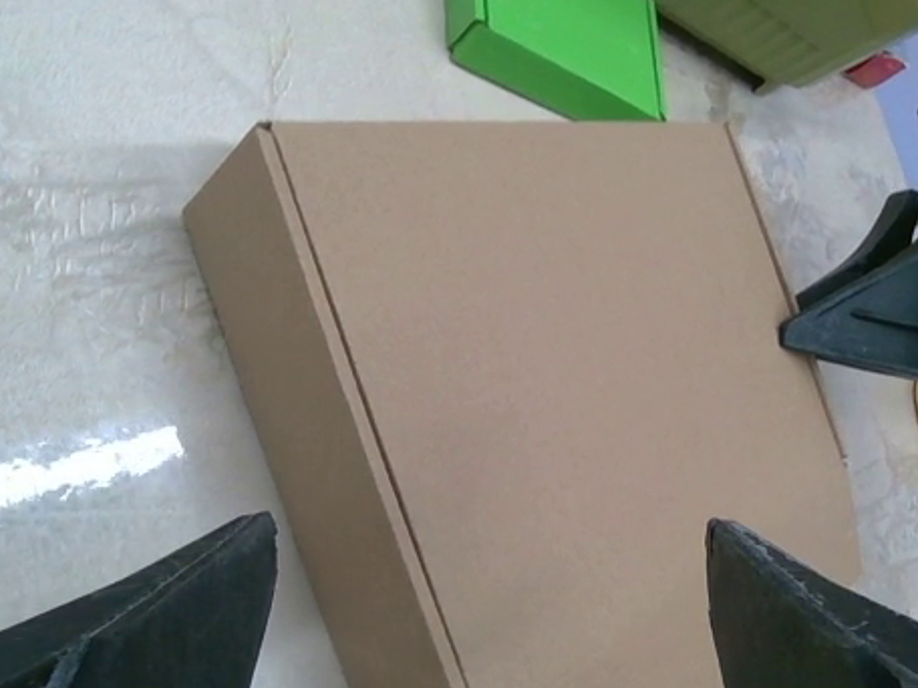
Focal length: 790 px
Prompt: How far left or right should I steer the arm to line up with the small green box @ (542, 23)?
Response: right 1.6 cm

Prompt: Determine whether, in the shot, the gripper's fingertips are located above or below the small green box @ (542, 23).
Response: below

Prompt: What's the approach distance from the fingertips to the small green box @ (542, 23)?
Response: 30.2 cm

